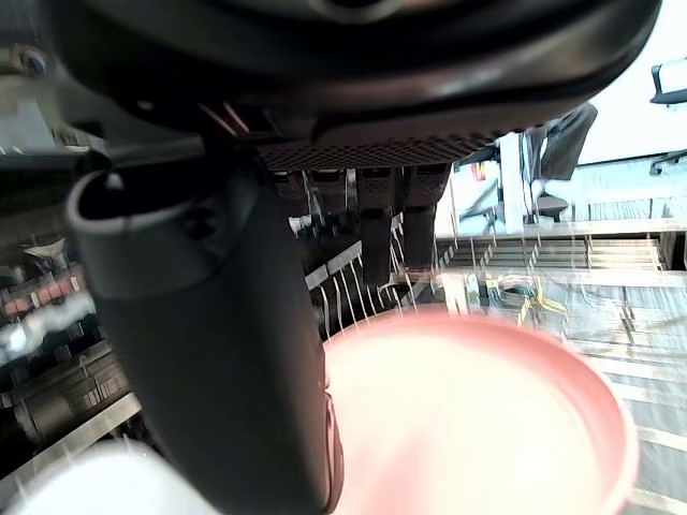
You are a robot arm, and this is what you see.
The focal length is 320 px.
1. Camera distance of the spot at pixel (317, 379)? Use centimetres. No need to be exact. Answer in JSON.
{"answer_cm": 8}
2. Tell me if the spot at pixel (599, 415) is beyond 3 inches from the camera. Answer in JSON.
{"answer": true}
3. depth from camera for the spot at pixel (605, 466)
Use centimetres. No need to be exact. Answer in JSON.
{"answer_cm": 15}
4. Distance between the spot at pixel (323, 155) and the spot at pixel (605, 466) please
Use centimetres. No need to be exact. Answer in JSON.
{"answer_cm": 19}
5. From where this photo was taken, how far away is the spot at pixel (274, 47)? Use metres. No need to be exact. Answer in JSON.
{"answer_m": 0.04}
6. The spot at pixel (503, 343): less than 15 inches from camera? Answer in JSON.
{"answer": true}
